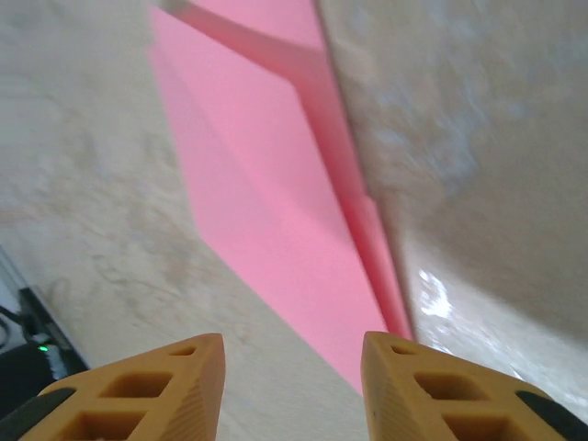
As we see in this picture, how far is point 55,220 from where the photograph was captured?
31.8 cm

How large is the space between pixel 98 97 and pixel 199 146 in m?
0.100

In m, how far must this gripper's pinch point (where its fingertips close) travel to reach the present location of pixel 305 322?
0.060

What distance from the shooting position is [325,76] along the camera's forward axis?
4.77 inches

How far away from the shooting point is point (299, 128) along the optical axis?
133mm

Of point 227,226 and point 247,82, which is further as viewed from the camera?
point 227,226

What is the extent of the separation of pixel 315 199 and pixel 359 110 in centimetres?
3.6

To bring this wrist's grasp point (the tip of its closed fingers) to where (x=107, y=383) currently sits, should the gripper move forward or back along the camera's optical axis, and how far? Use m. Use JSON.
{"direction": "back", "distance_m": 0.027}

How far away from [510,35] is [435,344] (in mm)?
91

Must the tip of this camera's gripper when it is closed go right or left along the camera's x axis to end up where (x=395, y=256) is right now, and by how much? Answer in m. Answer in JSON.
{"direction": "right", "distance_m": 0.034}

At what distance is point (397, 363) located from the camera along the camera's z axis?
7.3cm

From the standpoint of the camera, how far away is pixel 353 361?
0.141 m

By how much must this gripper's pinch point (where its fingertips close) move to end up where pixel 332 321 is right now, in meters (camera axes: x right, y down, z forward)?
(0.015, 0.007, 0.049)

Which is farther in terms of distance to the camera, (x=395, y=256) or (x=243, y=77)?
(x=243, y=77)

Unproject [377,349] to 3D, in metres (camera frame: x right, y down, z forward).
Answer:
(0.019, 0.029, 0.080)

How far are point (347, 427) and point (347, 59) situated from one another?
0.143m

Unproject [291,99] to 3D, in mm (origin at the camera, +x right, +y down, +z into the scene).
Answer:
(0, -43, 132)

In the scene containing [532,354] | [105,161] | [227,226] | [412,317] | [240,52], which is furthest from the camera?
[105,161]

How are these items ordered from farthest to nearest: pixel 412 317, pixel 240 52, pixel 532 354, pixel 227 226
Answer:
1. pixel 227 226
2. pixel 240 52
3. pixel 412 317
4. pixel 532 354

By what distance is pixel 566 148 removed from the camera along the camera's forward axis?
0.280 feet

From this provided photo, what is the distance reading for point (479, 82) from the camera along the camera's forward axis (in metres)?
0.094

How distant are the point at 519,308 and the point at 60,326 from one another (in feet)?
1.415

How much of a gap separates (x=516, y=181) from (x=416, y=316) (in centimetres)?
5.3

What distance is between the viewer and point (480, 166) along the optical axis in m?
0.098

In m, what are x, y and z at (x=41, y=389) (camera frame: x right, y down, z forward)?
(-0.246, 0.168, 0.353)

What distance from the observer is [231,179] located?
0.530 ft
